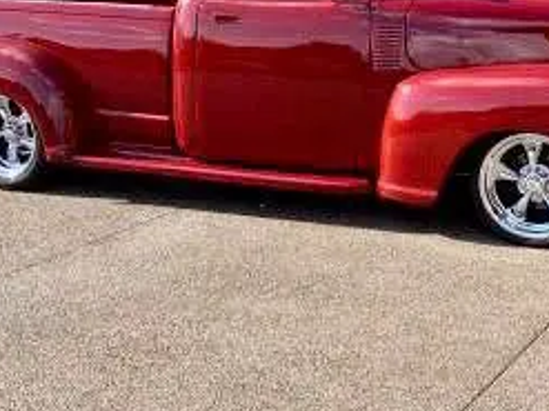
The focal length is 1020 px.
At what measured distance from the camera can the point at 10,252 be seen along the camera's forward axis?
5225 mm

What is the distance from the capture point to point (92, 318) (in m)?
4.30

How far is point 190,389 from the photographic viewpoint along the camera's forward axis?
363 centimetres

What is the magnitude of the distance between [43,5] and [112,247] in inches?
67.2

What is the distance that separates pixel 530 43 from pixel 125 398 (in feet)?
8.84

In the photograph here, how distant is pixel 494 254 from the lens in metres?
4.97

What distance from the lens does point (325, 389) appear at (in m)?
3.59

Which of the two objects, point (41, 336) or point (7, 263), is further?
point (7, 263)

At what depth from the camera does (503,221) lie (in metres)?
5.14

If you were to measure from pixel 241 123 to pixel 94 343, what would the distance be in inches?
75.4

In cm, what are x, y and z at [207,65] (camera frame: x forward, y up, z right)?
(562, 77, -37)

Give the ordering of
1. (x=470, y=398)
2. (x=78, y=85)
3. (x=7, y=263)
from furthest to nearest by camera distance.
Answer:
(x=78, y=85)
(x=7, y=263)
(x=470, y=398)

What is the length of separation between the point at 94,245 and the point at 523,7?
248cm

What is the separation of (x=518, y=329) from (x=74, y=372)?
67.1 inches

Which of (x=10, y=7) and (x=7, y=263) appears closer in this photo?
(x=7, y=263)

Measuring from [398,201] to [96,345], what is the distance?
6.09 feet

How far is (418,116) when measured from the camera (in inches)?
199

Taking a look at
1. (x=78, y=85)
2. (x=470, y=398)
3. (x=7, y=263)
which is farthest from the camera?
(x=78, y=85)

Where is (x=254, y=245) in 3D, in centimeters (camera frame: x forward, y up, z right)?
(521, -20, -10)

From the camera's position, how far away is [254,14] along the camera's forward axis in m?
5.49

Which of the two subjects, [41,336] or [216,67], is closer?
[41,336]

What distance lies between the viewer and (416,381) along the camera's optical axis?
3.63 m

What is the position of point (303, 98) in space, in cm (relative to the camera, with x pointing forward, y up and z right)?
(544, 57, 15)
